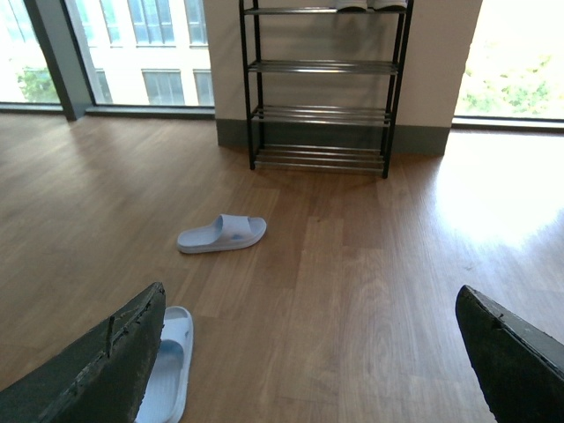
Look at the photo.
Q1. How far into the scene is the spot at (x=309, y=174), counting from the camera (inches)?
A1. From the lens, the spot at (x=309, y=174) is about 51.2 inches away.

Q2. Camera-to-spot at (x=377, y=236) range (inches)?
A2. The distance between the lens and the spot at (x=377, y=236) is 38.4 inches.

Q3. Depth order question: does the spot at (x=468, y=312) come after the spot at (x=15, y=327) going away from the camera?
A3. No

Q4. how about the spot at (x=140, y=223), is it farther than 30 inches from the camera
A4. Yes

Q5. Depth of the spot at (x=106, y=259) from the viewer (inches)?
A5. Relative to the camera, the spot at (x=106, y=259) sits at a depth of 35.0 inches.

